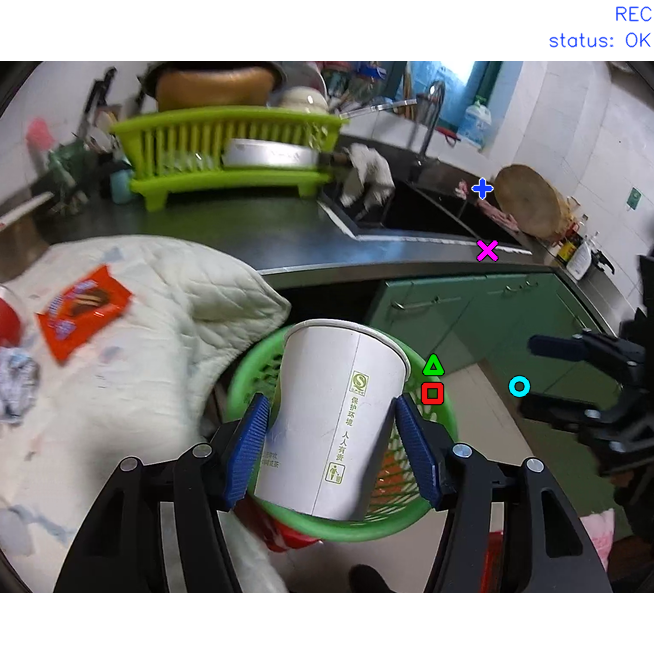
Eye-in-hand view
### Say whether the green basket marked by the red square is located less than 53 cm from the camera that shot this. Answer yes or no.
Yes.

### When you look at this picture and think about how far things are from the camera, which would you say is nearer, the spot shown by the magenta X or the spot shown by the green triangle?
The spot shown by the magenta X.

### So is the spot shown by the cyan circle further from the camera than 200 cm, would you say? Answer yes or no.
No.

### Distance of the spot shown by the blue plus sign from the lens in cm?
100.6 cm.

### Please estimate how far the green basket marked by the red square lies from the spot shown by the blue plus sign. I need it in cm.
119.7 cm.

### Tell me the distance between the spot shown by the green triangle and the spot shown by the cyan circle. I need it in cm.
66.3 cm.

